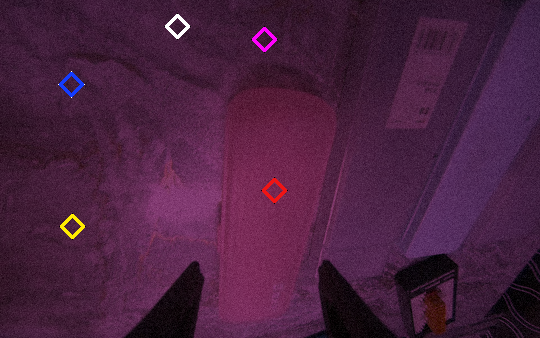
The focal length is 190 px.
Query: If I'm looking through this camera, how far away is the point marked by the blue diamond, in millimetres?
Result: 106 mm
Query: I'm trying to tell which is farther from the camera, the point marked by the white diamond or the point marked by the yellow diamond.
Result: The point marked by the yellow diamond
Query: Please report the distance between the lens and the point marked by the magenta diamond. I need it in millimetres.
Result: 114 mm
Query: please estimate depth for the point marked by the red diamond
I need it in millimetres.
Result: 133 mm
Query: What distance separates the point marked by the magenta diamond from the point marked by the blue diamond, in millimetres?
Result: 113 mm
